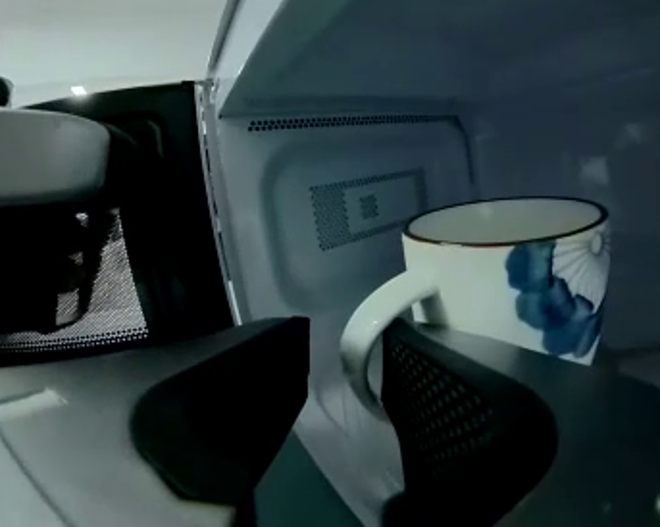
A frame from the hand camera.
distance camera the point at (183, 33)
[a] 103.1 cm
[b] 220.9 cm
[b]
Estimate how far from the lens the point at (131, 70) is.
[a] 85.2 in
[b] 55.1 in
[a]
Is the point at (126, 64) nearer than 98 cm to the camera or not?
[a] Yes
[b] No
[b]
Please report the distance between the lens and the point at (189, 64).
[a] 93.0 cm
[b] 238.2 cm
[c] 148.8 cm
[b]
